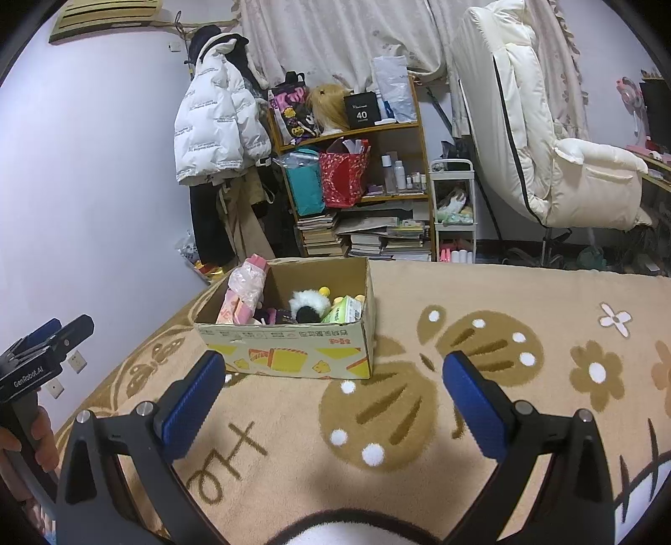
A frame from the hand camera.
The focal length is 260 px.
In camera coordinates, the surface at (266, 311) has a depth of 40 cm.
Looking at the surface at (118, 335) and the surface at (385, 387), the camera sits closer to the surface at (385, 387).
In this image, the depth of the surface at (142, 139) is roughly 96 cm.
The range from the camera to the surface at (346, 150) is 101 cm.
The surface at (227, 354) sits 36 cm from the camera.
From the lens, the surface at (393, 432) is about 26 cm away.
